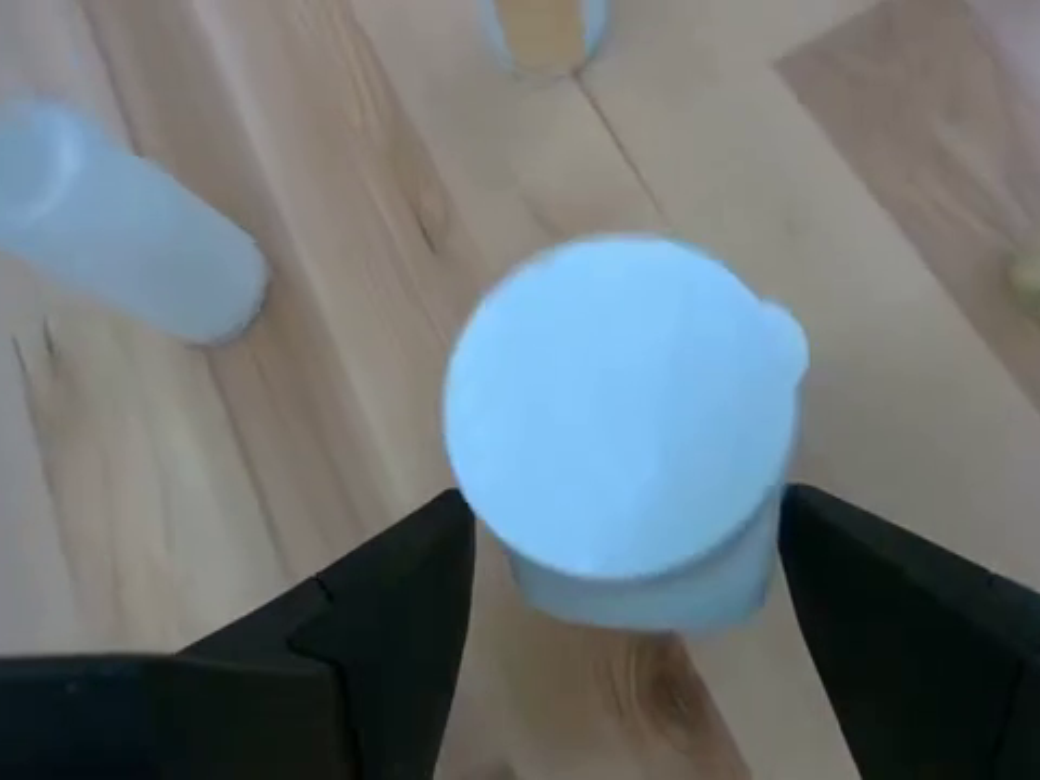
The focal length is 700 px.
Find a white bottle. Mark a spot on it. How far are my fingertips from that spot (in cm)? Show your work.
Where the fingertips would meet: at (626, 520), depth ~ 11.0 cm
White bottle: at (70, 204), depth ~ 13.2 cm
Ahead = object depth - fingertip depth = 13.2 - 11.0 = 2.2 cm
Right of the fingertips ~ -10.3 cm
Down from the fingertips ~ -5.6 cm
Total distance = sqrt(ahead**2 + right**2 + down**2) = sqrt(2.2**2 + (-10.3)**2 + (-5.6)**2) = 11.9 cm
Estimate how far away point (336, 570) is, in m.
0.08
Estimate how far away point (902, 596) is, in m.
0.07
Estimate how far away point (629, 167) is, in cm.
17.6
